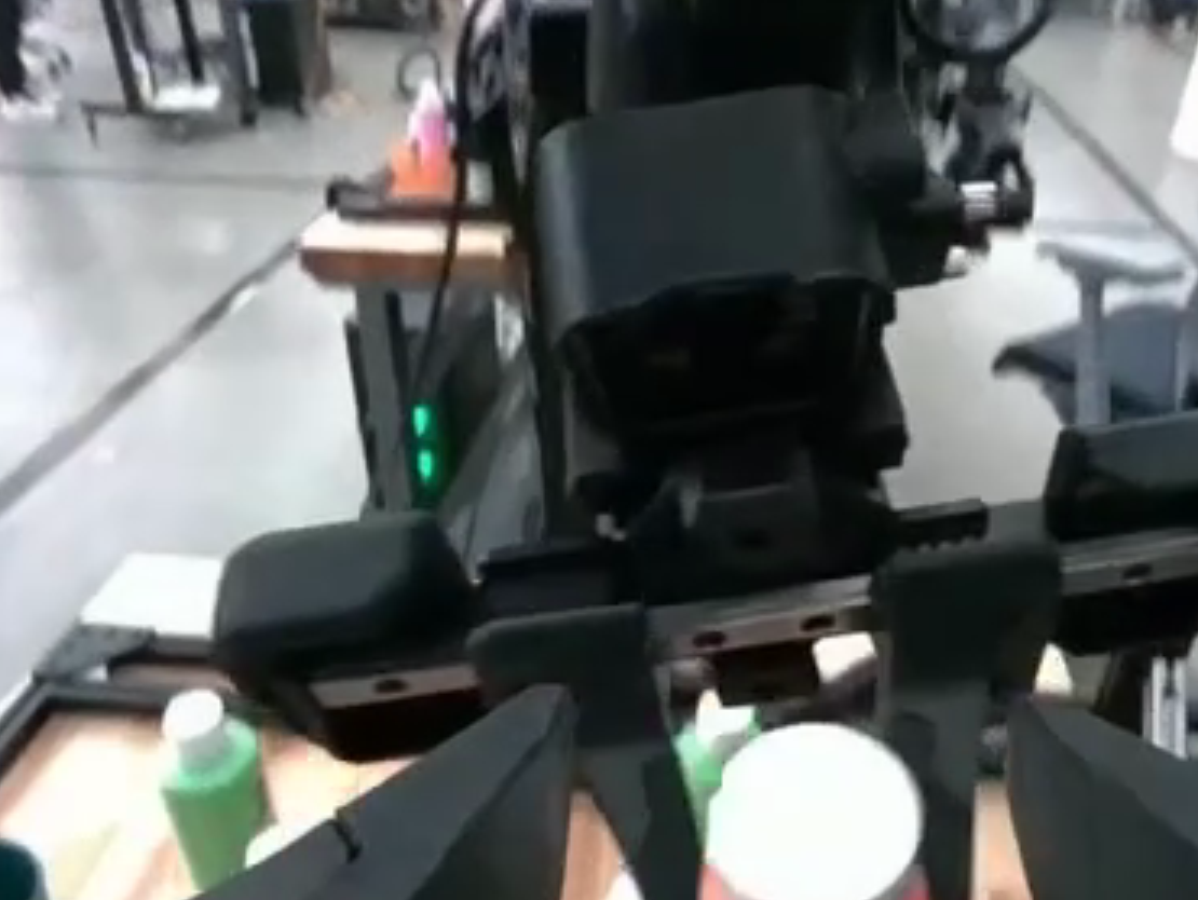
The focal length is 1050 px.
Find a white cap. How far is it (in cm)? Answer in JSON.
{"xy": [814, 807], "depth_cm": 14.6}
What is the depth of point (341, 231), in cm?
153.9
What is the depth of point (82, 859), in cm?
62.7
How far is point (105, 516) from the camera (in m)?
2.489
